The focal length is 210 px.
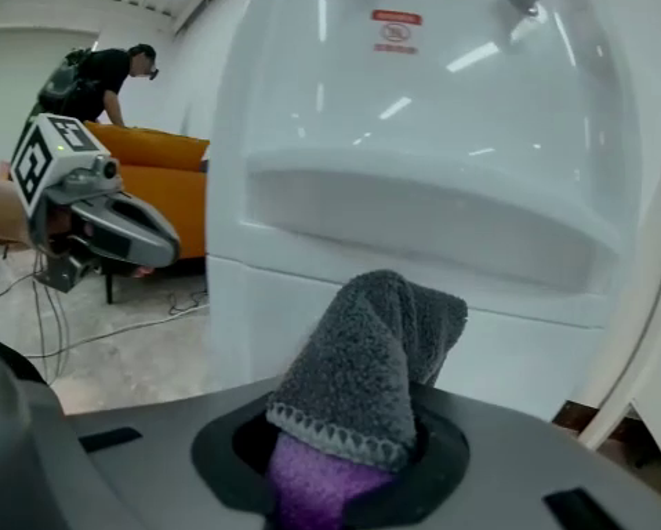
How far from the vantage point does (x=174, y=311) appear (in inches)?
27.69

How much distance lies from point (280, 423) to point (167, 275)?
1268 millimetres

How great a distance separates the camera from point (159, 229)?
180mm

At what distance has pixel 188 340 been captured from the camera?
58.6cm

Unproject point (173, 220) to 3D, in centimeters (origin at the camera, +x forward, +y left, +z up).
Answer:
(77.6, 67.2, 19.3)

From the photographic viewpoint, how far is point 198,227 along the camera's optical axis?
2.857 feet

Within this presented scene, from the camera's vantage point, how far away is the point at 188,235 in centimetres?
84.5

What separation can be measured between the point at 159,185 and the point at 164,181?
0.028 meters

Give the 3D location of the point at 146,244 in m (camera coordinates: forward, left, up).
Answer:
(0.156, 0.165, 0.019)

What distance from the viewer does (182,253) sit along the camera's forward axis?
2.743 feet

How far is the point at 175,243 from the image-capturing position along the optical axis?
180mm

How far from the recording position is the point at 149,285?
847 millimetres

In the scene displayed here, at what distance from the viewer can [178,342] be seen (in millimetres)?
565

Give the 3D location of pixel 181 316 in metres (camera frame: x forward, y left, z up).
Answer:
(0.683, 0.557, -0.189)
